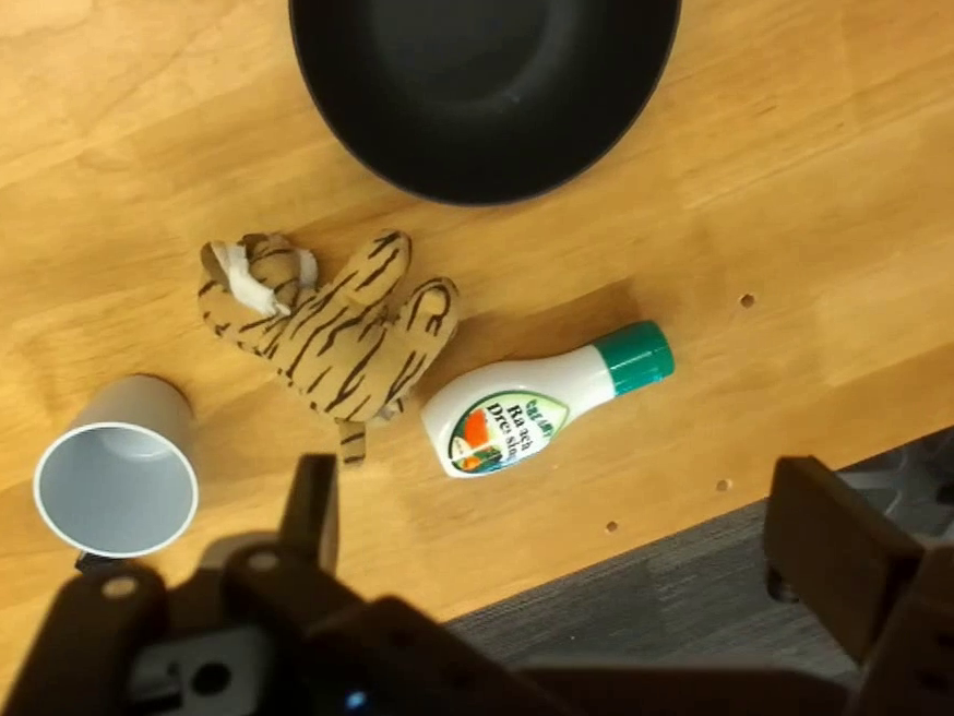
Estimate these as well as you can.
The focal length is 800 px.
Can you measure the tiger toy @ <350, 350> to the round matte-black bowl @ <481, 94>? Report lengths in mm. Around 151mm, point to point.
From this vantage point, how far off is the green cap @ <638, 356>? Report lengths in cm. The green cap @ <638, 356> sits about 45.3cm away.
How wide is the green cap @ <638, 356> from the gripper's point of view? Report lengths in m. 0.036m
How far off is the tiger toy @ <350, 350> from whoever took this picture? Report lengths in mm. The camera is 390mm from the tiger toy @ <350, 350>.
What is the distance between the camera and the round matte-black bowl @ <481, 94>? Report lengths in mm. It's about 414mm away.
